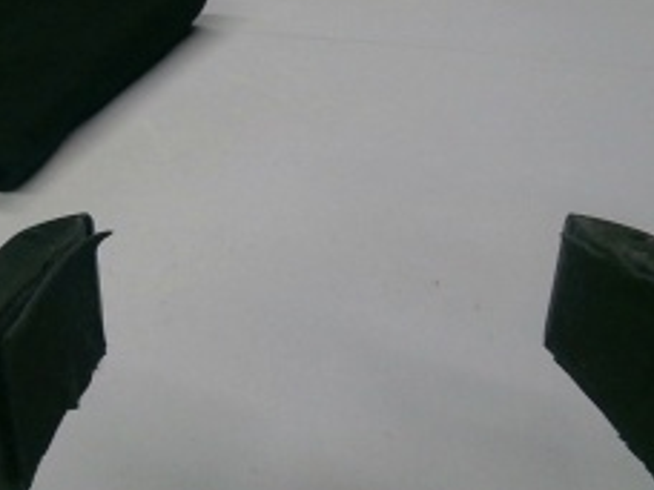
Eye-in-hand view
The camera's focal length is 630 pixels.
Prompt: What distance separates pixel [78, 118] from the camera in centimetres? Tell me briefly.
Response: Pixel [78, 118] is at a depth of 25.5 centimetres.

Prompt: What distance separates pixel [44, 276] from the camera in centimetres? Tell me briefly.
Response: Pixel [44, 276] is at a depth of 7.5 centimetres.

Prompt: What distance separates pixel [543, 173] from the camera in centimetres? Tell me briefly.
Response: Pixel [543, 173] is at a depth of 23.5 centimetres.

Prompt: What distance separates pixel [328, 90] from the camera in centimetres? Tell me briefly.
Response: Pixel [328, 90] is at a depth of 28.7 centimetres.

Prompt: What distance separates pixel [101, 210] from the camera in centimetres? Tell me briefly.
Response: Pixel [101, 210] is at a depth of 21.8 centimetres.

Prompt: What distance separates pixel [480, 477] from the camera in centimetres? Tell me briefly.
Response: Pixel [480, 477] is at a depth of 14.3 centimetres.

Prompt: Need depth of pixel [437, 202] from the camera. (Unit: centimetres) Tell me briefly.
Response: The distance from the camera to pixel [437, 202] is 22.1 centimetres.

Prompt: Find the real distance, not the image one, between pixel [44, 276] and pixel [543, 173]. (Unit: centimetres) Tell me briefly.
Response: A string stretched from pixel [44, 276] to pixel [543, 173] would measure 19.8 centimetres.

